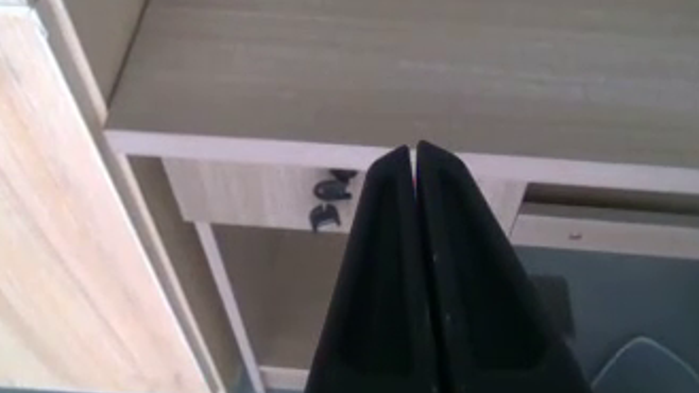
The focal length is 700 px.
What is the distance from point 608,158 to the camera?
1.632ft

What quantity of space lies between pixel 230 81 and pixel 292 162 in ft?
0.264

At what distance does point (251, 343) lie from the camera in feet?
3.107

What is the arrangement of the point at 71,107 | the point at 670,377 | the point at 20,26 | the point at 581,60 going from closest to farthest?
the point at 20,26
the point at 71,107
the point at 581,60
the point at 670,377

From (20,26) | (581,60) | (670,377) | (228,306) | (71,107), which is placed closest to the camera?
(20,26)

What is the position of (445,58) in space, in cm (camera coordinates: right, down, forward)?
(7.6, -10.9, 55.1)

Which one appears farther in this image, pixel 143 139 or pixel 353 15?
pixel 353 15

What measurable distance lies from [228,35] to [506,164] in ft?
0.806

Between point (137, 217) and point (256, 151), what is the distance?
0.582 ft

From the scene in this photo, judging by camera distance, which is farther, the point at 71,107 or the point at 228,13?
the point at 228,13

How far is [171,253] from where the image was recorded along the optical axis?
713mm

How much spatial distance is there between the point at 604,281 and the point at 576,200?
73.6cm

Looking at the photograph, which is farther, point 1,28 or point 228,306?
point 228,306

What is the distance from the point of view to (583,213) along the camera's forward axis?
593 mm

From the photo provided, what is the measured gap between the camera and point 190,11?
57.8cm

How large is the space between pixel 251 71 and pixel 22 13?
173 mm

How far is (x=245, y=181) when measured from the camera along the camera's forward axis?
0.576 meters

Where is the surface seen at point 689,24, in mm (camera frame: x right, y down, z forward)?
(282, -143, 578)

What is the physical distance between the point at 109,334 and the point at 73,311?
2.59 inches

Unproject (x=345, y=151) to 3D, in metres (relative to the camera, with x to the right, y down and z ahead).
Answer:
(-0.003, -0.033, 0.509)

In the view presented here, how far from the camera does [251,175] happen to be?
1.865 ft

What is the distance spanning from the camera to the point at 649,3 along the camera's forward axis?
23.33 inches

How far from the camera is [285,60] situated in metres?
0.549
